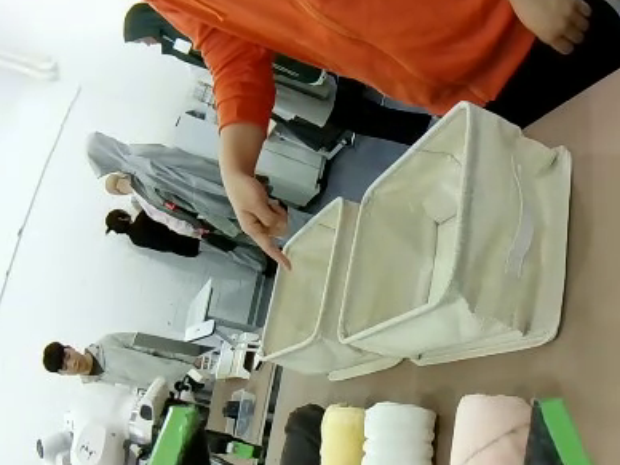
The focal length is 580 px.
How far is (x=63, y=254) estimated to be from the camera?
5319 mm

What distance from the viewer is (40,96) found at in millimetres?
5799

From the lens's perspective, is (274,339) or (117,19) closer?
(274,339)

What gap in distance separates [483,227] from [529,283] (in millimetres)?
79

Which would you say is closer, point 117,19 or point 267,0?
point 267,0

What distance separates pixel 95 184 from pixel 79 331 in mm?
1546

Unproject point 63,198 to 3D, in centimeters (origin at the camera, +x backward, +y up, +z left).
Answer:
(-554.4, 36.1, 250.8)

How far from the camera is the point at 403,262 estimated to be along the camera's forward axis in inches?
30.53

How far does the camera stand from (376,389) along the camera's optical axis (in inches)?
32.98

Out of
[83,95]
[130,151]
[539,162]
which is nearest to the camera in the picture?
[539,162]

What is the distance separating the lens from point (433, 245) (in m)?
0.785

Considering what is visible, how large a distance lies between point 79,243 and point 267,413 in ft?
13.034

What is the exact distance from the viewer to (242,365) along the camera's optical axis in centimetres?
245.2

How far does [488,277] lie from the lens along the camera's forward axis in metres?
0.499

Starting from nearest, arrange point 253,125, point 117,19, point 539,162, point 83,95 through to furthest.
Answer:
point 539,162
point 253,125
point 117,19
point 83,95

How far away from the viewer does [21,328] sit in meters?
4.857

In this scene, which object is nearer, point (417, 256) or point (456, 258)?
point (456, 258)

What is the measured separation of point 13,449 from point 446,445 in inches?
193.84

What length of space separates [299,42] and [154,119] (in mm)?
5720

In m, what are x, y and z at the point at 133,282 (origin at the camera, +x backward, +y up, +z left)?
(-5.433, -0.458, 1.711)

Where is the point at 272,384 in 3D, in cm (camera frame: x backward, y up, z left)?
(-217.9, -57.9, 15.1)

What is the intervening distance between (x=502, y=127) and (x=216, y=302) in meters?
3.959

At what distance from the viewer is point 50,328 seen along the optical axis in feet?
16.332
